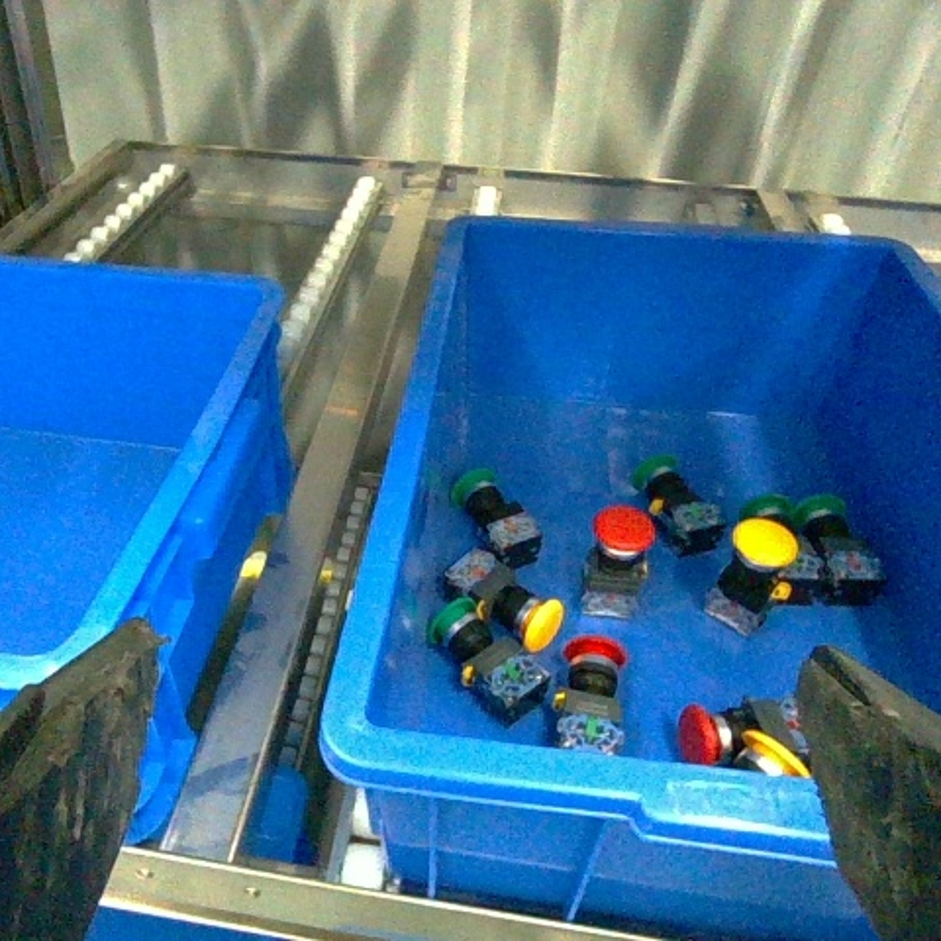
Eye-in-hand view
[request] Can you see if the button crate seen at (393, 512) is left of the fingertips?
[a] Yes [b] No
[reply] a
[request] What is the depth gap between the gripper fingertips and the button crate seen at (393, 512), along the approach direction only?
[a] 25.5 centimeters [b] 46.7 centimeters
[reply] a
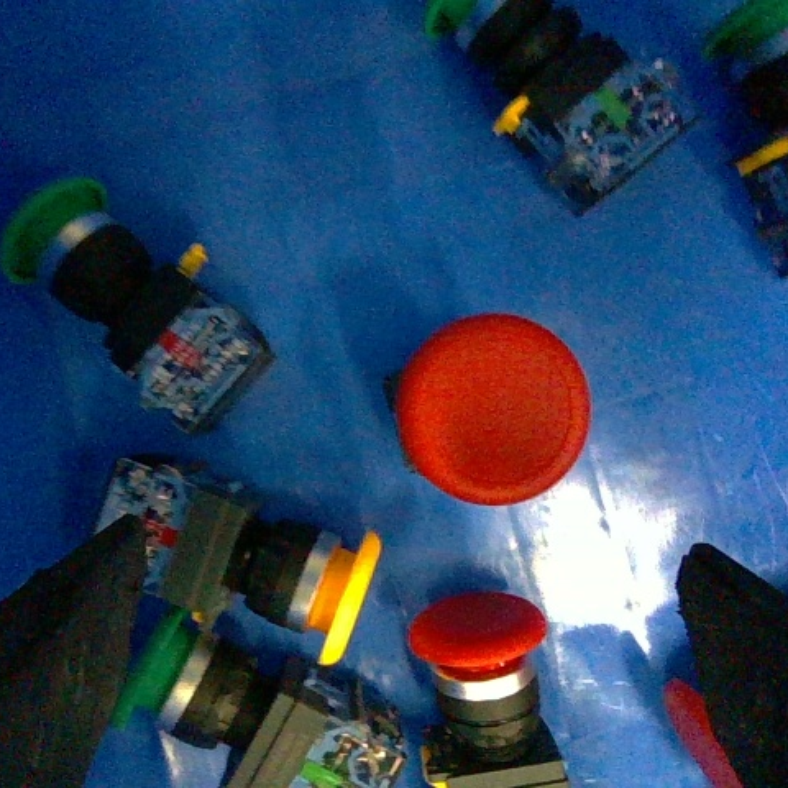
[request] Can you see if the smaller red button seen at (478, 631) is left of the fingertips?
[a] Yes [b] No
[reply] b
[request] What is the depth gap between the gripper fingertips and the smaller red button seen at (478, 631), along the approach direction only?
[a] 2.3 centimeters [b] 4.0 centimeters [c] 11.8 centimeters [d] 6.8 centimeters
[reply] b
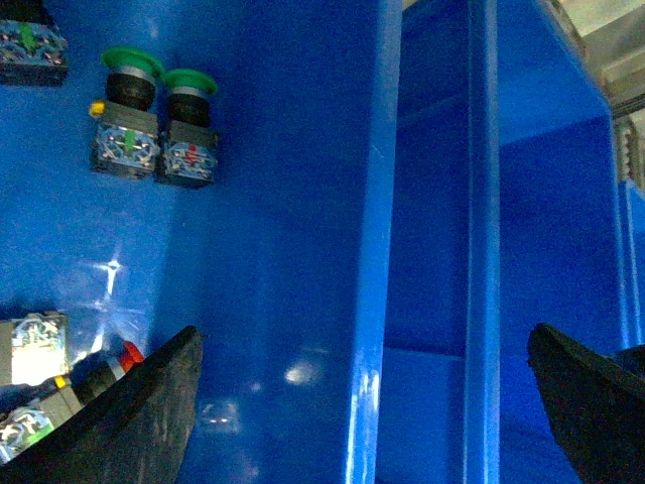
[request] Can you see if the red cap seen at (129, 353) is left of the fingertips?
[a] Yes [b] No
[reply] a
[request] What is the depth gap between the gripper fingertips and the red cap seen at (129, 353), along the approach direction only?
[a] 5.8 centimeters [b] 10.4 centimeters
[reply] b
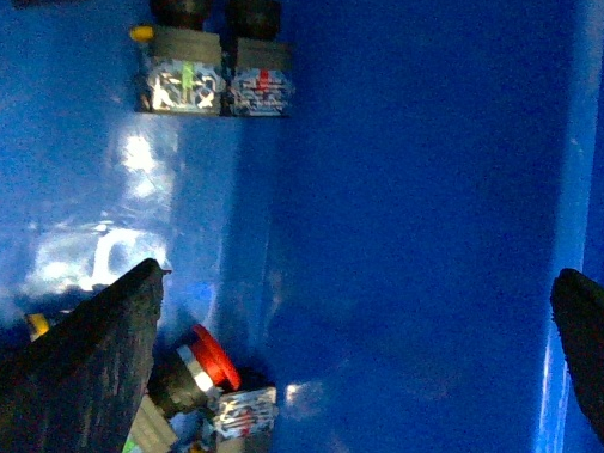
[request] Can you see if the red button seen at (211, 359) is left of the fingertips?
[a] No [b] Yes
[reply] b
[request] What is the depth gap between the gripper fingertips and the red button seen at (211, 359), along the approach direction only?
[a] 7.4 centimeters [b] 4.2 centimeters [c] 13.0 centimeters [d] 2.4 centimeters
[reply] a
